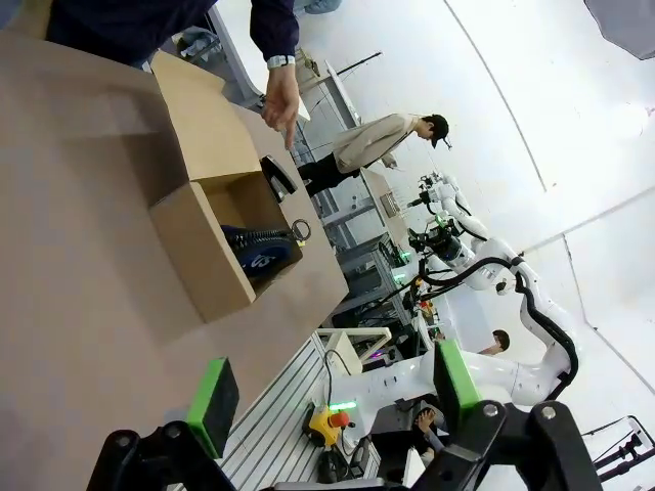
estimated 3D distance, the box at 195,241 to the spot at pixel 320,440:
66.4 centimetres
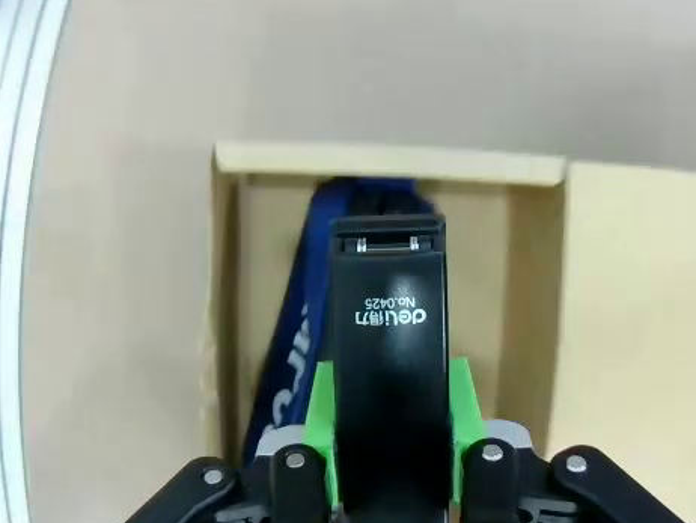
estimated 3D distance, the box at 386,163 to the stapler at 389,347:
15.6 centimetres
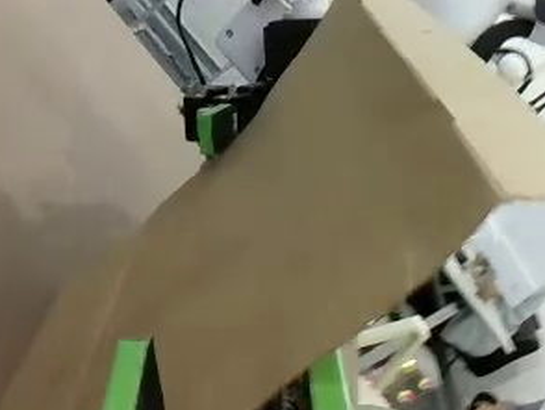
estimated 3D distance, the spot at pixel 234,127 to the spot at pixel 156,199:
24.3 centimetres
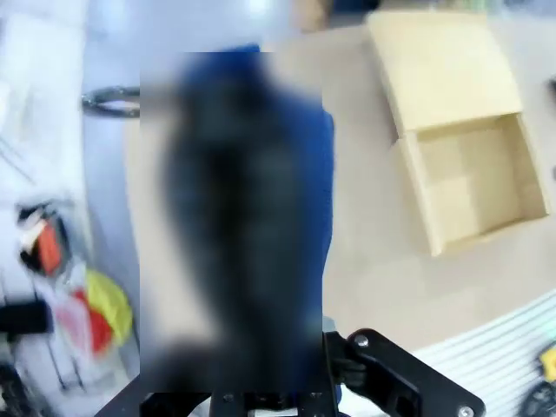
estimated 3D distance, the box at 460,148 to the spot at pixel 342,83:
24.7 centimetres
